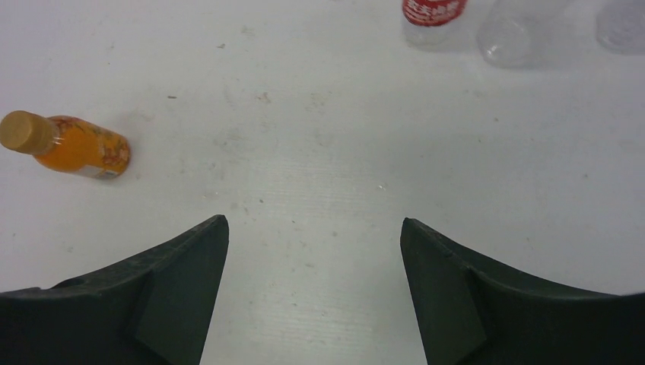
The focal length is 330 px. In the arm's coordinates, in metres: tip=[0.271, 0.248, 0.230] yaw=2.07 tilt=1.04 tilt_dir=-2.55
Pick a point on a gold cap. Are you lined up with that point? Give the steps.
Gold cap: at (23, 131)
Going straight down, the gripper lands at: (347, 230)
Gap right in the image ≈ -0.297 m
Gap up in the image ≈ 0.092 m
Image right, in the arm's axes = (cos(yaw), sin(yaw)) = (cos(2.07), sin(2.07)) = (-0.479, 0.878)
Image up, in the arm's axes = (-sin(yaw), cos(yaw)) = (-0.878, -0.479)
Move = gap right * image right + gap up * image up = -0.297 * (-0.479, 0.878) + 0.092 * (-0.878, -0.479) = (0.061, -0.305) m
New position = tip + move = (0.271, 0.248) + (0.061, -0.305) = (0.332, -0.057) m
Distance to move = sqrt(0.061^2 + (-0.305)^2) = 0.311 m
Lined up (within 0.02 m)? 0.311 >= 0.02, so no
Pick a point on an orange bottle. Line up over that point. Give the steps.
Orange bottle: at (84, 150)
Going straight down, the gripper lands at: (347, 230)
Gap right in the image ≈ -0.280 m
Gap up in the image ≈ 0.086 m
Image right, in the arm's axes = (cos(yaw), sin(yaw)) = (cos(2.07), sin(2.07)) = (-0.479, 0.878)
Image up, in the arm's axes = (-sin(yaw), cos(yaw)) = (-0.878, -0.479)
Move = gap right * image right + gap up * image up = -0.280 * (-0.479, 0.878) + 0.086 * (-0.878, -0.479) = (0.059, -0.287) m
New position = tip + move = (0.271, 0.248) + (0.059, -0.287) = (0.330, -0.039) m
Distance to move = sqrt(0.059^2 + (-0.287)^2) = 0.293 m
Lined up already (within 0.02 m)? 0.293 >= 0.02, so no
